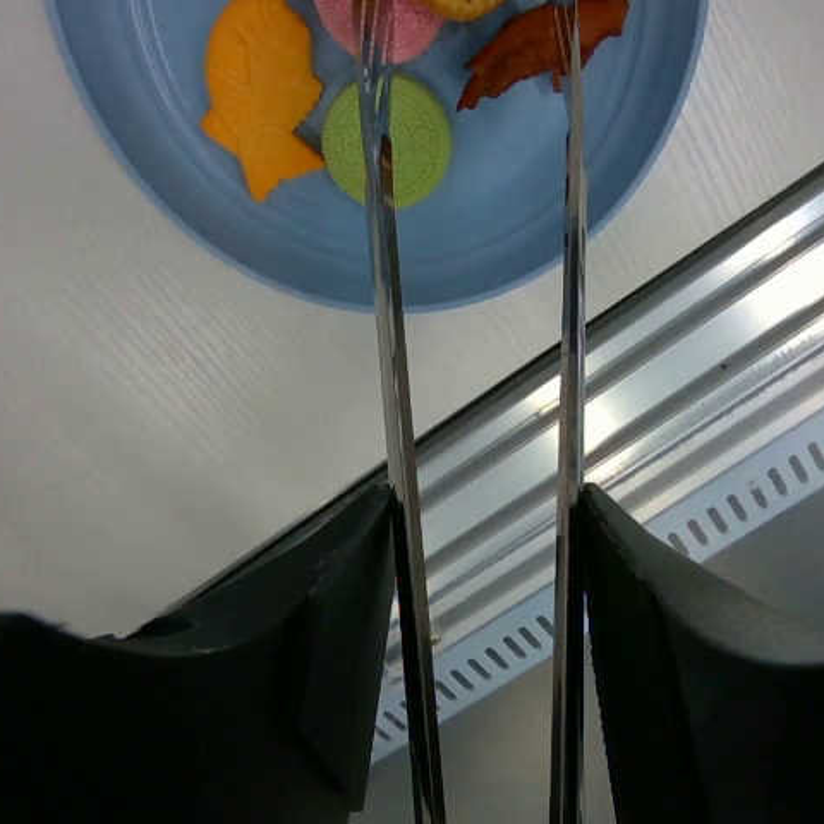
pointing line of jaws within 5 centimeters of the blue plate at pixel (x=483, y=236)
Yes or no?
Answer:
Yes
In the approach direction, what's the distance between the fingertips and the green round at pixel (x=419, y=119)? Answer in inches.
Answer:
About 5.5 inches, forward only.
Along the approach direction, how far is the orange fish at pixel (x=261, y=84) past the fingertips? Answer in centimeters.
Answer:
Roughly 13.5 centimeters ahead of the tips.
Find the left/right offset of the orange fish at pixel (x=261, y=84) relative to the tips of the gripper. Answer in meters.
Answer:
It's 0.072 meters left.
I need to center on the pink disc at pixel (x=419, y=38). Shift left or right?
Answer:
Easy: left.
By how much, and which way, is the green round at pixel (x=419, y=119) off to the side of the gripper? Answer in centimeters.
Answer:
Estimate: 2.3 centimeters left.
